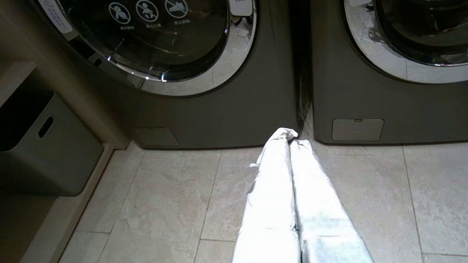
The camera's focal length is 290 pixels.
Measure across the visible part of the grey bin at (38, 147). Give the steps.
True span ≈ 37.9 cm
Edges: (38, 193), (40, 91)
Apparent span = √((40 - 38)² + (193 - 91)²) = 102 px
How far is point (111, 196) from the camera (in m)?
1.12
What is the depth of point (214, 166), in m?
1.13
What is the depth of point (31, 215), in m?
1.08
